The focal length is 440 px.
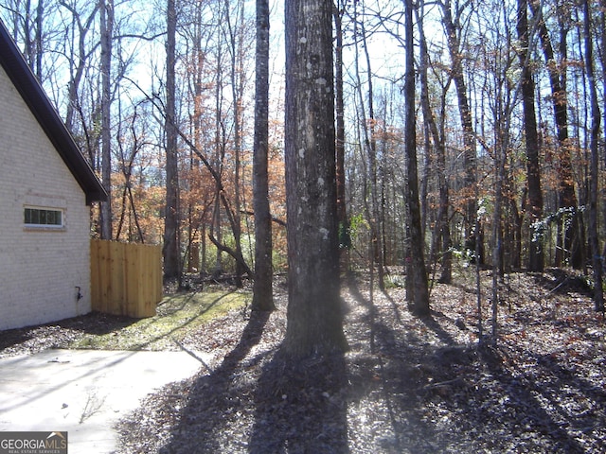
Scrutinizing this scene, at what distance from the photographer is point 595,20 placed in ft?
30.0

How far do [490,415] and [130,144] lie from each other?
21949 mm

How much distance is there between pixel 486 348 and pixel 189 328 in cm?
552

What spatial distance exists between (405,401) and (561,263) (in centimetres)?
1465

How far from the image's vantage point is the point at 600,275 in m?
7.79

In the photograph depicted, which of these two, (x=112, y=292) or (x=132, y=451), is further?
(x=112, y=292)

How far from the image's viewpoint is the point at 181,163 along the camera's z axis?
20156mm

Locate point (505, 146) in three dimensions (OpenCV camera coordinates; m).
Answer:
(2.33, -0.93, 5.05)

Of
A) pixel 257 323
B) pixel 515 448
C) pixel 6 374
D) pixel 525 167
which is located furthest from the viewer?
pixel 525 167

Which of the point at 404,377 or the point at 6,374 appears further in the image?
the point at 6,374

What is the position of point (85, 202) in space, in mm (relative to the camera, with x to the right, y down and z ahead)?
(-4963, -551, 10000)

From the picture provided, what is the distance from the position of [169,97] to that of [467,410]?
13701 millimetres

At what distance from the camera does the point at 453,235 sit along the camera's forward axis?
2142cm

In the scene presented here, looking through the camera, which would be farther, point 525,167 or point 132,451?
point 525,167

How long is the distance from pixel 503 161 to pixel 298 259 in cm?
275

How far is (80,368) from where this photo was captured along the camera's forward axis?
598 cm

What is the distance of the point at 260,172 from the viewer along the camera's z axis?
28.2 feet

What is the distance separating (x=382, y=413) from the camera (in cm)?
379

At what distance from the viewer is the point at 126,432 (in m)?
3.94

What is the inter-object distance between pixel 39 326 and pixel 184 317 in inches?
107

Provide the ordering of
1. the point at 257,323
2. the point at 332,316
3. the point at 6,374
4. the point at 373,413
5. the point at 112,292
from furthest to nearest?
the point at 112,292 > the point at 257,323 > the point at 6,374 > the point at 332,316 > the point at 373,413

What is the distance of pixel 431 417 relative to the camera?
3.69m

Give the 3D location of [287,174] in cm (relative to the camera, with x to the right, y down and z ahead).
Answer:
(-17, -59, 490)
